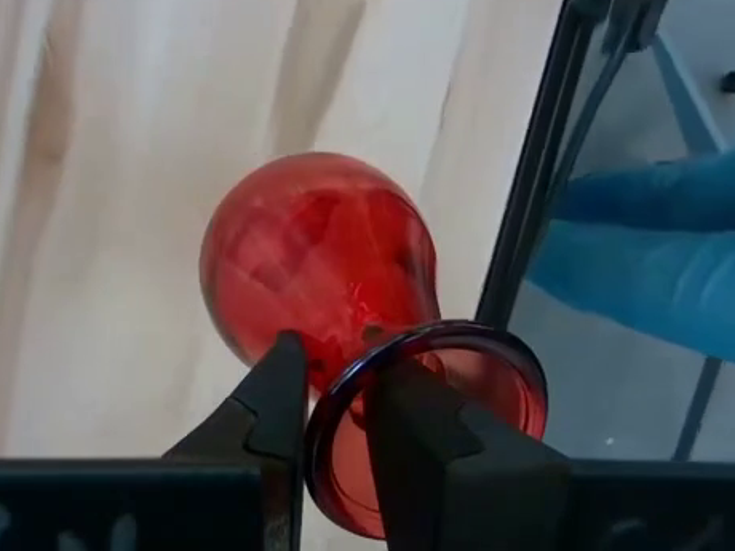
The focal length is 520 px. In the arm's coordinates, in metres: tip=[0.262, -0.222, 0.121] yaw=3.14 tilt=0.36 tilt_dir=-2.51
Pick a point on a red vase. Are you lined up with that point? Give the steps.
Red vase: at (318, 248)
Spot straight below the gripper: (340, 358)
Error right in the picture ≈ 0.001 m
Error up in the picture ≈ 0.022 m
Picture right, in the arm's axes = (cos(yaw), sin(yaw)) = (cos(3.14), sin(3.14)) = (-1.000, 0.002)
Picture up, in the arm's axes = (-sin(yaw), cos(yaw)) = (-0.002, -1.000)
Move = error right · picture right + error up · picture up = 0.001 · (-1.000, 0.002) + 0.022 · (-0.002, -1.000) = (-0.001, -0.022) m
Goal = tip + move = (0.262, -0.222) + (-0.001, -0.022) = (0.261, -0.244) m
Distance to move = √((-0.001)² + (-0.022)²) = 0.022 m
Lined up (within 0.02 m)? 0.022 ≥ 0.02, so no
